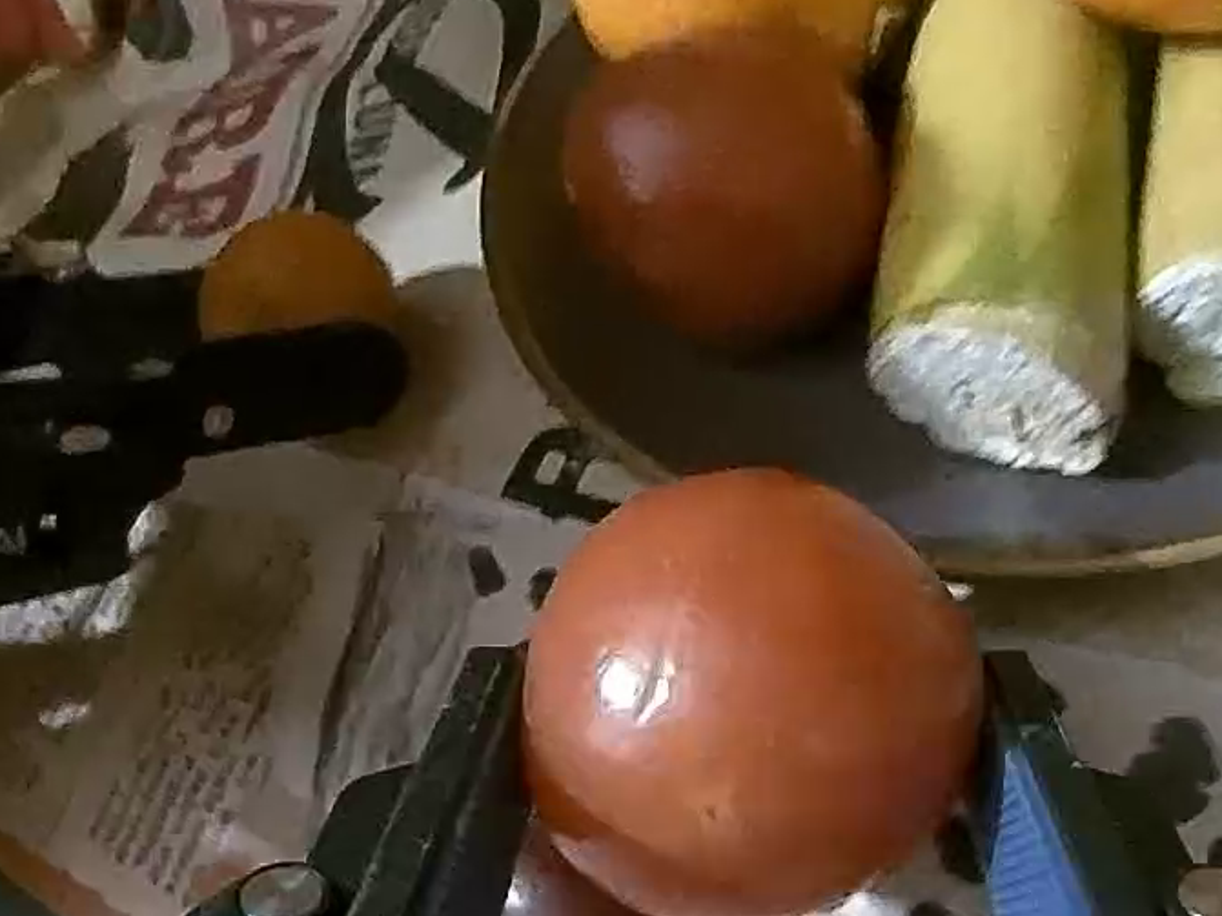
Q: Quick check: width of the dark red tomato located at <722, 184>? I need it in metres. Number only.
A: 0.05
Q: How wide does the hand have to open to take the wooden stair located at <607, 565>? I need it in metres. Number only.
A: Not found
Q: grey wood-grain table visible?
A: No
